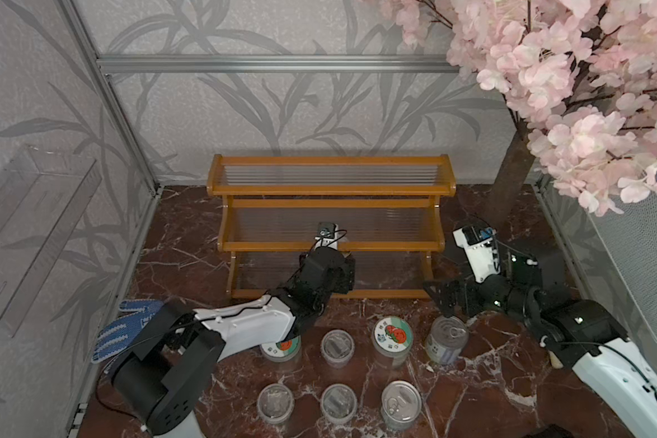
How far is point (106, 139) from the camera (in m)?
1.03
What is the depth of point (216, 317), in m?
0.52
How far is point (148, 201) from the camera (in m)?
1.25
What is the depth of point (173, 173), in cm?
124.3
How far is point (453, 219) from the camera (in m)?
1.15
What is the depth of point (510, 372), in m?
0.88
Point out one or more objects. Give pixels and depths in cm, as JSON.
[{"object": "brown tree trunk", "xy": [502, 200], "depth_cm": 91.5}]
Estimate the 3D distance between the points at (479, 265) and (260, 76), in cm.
68.8
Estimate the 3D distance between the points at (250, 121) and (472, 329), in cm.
76.2
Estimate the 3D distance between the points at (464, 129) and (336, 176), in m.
0.38
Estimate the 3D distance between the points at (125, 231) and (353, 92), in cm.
72.7
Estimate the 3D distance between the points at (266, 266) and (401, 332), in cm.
38.4
